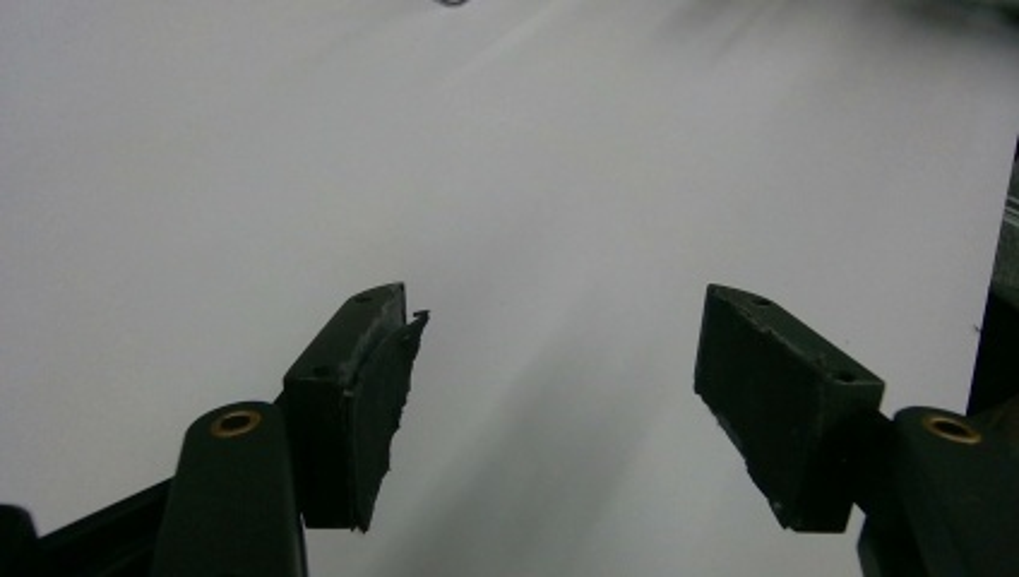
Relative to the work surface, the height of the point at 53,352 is 0.0 cm.
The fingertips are 7.7 cm off the work surface.
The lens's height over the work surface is 17.7 cm.
